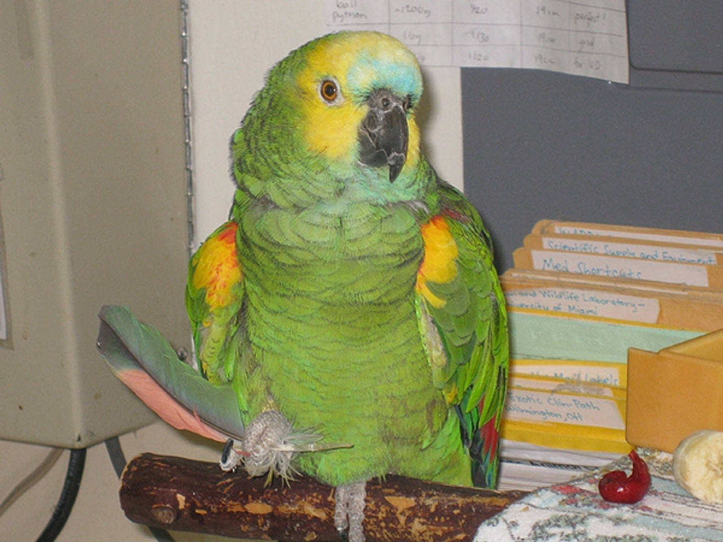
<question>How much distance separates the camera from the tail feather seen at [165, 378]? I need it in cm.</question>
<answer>The estimated depth of the tail feather seen at [165, 378] from the camera is 67.5 cm.</answer>
